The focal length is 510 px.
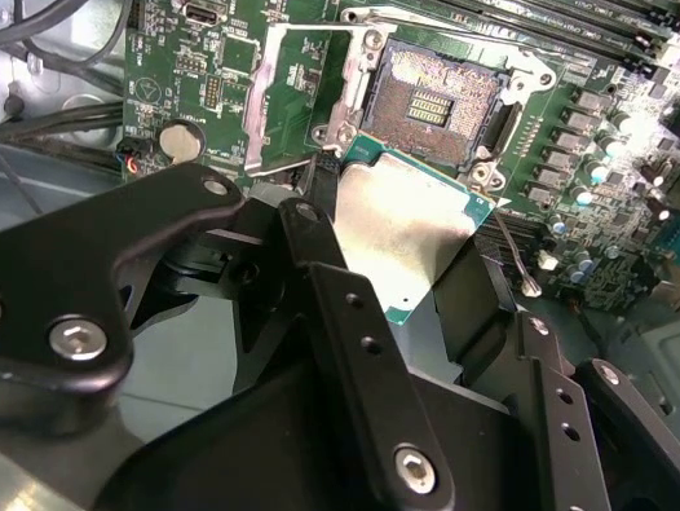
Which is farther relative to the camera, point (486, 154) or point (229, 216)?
point (486, 154)

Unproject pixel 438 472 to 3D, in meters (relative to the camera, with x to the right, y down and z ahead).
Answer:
(0.013, 0.028, 0.066)

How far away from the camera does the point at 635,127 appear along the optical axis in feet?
0.796

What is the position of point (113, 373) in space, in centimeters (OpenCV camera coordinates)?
(-2.8, 1.5, 6.5)

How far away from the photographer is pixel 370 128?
247mm

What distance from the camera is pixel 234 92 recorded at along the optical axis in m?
0.244

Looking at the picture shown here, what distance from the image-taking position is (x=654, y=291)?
27.0 centimetres

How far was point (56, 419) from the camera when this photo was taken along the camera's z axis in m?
0.063

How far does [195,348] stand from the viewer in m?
0.225

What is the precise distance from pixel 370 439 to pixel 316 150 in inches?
8.17

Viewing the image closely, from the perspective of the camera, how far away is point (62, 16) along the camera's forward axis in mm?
175

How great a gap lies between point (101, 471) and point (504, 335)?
0.092 meters

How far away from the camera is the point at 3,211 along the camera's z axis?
24.7 cm

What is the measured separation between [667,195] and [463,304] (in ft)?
0.612

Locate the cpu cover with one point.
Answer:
[259, 108]

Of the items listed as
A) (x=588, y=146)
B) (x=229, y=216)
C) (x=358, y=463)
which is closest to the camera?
(x=358, y=463)

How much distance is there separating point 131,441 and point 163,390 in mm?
148

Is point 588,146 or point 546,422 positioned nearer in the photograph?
point 546,422
